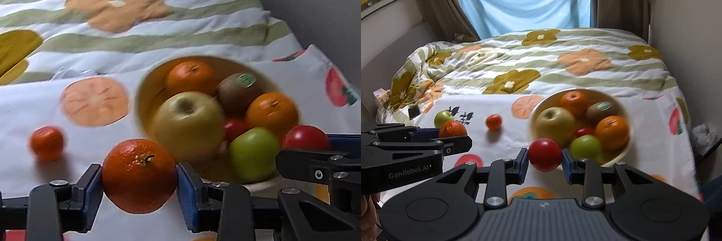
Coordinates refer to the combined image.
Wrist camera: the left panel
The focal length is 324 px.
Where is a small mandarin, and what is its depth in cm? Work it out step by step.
Pixel: (46, 142)
Opposite edges: (41, 127), (54, 161)
Span in the image = sqrt((54 - 41)**2 + (161 - 127)**2) = 36 px
Actual span ~ 3.7 cm
Distance = focal length * actual span / span in the image = 324 * 3.7 / 36 = 33.3 cm
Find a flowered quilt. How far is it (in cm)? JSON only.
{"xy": [68, 1], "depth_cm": 89.2}
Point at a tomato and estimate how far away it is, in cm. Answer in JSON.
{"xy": [306, 138], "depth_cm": 17.6}
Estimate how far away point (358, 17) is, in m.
0.776
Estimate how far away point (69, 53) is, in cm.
72.6
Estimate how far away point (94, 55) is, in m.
0.731
